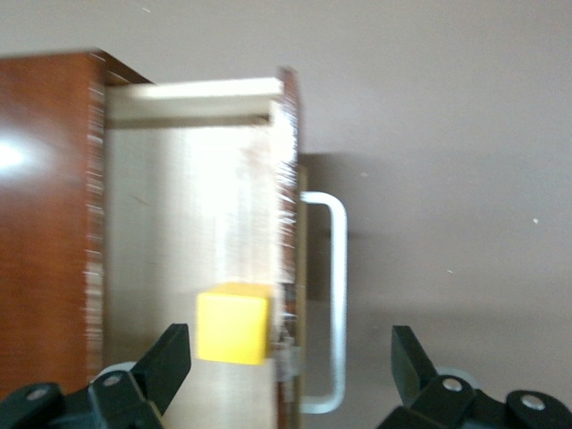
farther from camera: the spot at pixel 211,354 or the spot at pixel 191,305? The spot at pixel 191,305
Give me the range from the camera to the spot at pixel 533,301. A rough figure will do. 0.36 metres
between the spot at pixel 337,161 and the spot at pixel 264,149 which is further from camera The spot at pixel 337,161
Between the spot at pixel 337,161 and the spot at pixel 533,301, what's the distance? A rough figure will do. 0.26 metres
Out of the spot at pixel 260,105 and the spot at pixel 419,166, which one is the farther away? The spot at pixel 419,166
